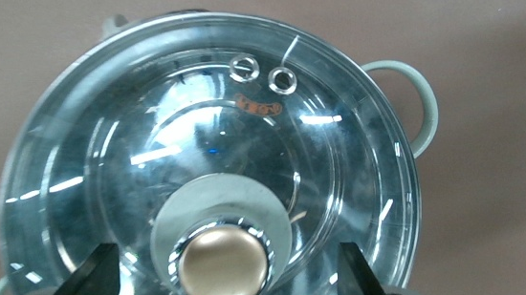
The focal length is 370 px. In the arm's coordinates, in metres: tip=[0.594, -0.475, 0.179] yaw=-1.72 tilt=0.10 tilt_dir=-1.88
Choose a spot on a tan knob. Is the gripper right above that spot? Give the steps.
Tan knob: pixel (224, 264)
Spot straight below the gripper: (229, 250)
Offset right in the image ≈ -0.003 m
Offset up in the image ≈ -0.003 m
Image right, in the arm's axes = (cos(yaw), sin(yaw)) = (cos(-1.72), sin(-1.72)) = (-0.149, -0.989)
Image up, in the arm's axes = (-sin(yaw), cos(yaw)) = (0.989, -0.149)
Move = offset right * image right + offset up * image up = -0.003 * (-0.149, -0.989) + (-0.003) * (0.989, -0.149) = (-0.003, 0.003) m
New position = tip + move = (0.594, -0.475) + (-0.003, 0.003) = (0.591, -0.472) m
Distance to move = sqrt((-0.003)^2 + 0.003^2) = 0.004 m
Lined up (within 0.02 m)? 0.004 < 0.02, so yes
